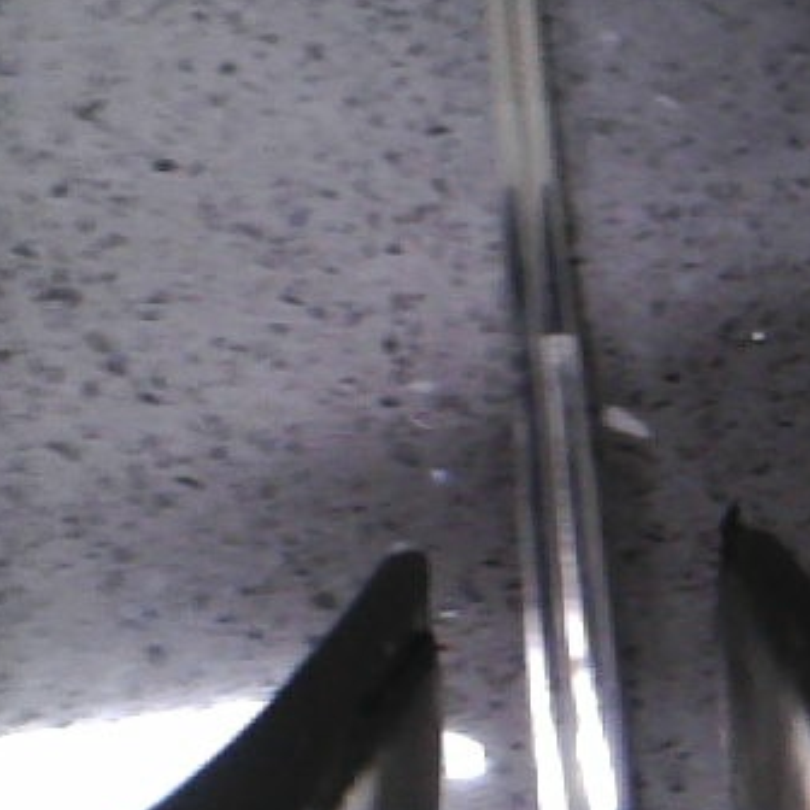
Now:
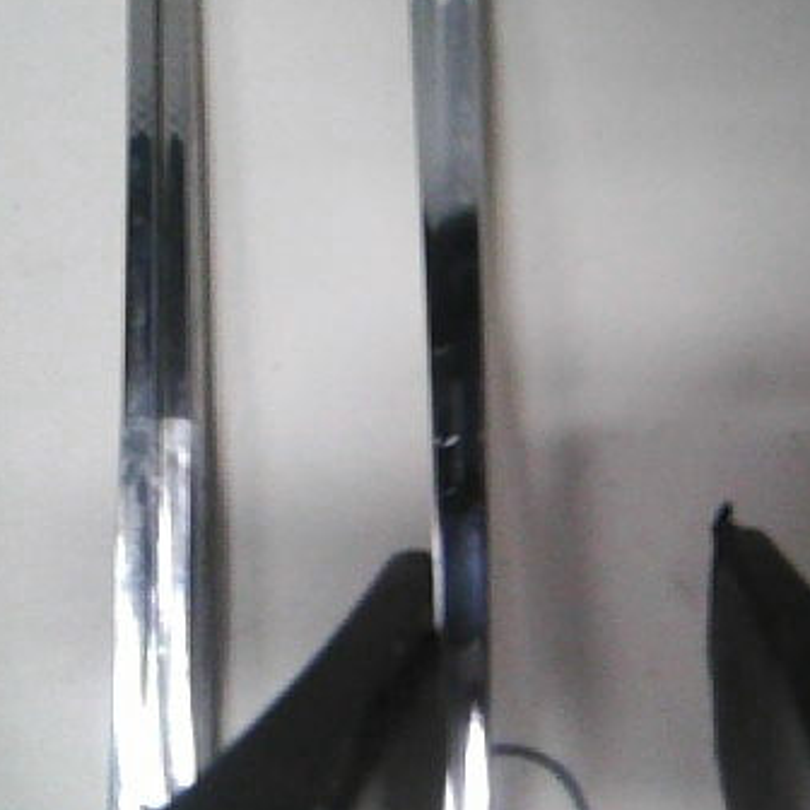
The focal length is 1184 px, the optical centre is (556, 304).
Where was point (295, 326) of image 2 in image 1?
out of view
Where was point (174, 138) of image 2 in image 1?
out of view
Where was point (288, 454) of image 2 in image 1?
out of view
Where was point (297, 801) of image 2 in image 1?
on the gripper
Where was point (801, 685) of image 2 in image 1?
on the gripper
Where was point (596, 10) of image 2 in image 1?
out of view
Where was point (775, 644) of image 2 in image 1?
on the gripper
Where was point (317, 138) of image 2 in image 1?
out of view
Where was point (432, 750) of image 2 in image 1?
on the gripper
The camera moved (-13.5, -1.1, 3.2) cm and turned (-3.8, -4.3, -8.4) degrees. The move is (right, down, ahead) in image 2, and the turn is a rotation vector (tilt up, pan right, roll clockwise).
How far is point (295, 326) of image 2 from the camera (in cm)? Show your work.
In image 1: out of view, so can't triangulate
Depth ~ 15.5 cm
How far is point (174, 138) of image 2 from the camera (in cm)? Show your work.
In image 1: out of view, so can't triangulate
Depth ~ 15.4 cm
